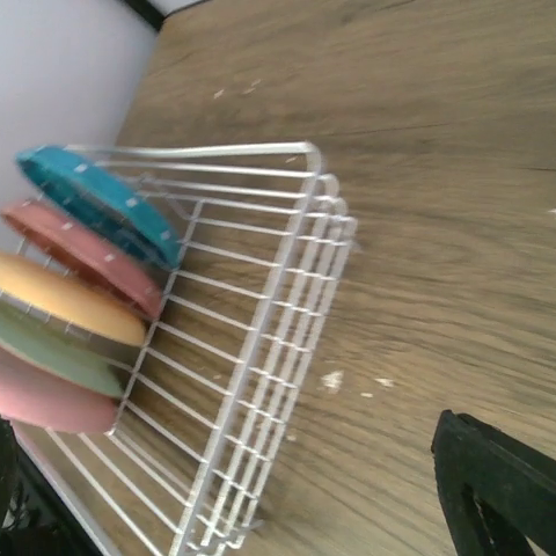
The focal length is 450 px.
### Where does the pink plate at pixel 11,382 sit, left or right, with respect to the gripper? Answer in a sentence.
From the hand's current position, the pink plate at pixel 11,382 is to the left.

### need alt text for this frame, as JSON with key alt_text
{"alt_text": "Colourful plates standing in a white wire dish rack on a brown wood-grain surface"}

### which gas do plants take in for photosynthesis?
Plants take in carbon dioxide for photosynthesis.

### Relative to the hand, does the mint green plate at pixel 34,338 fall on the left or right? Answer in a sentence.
For alignment with the mint green plate at pixel 34,338, the direction of travel is left.

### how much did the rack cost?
The photo doesn't show what the rack cost, so I can't tell.

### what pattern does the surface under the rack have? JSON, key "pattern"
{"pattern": "wood grain"}

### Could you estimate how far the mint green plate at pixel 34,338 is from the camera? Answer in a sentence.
The z-distance from the camera to the mint green plate at pixel 34,338 is 15.4 in.

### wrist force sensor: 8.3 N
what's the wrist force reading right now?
The wrist force sensor reads 8.3 N.

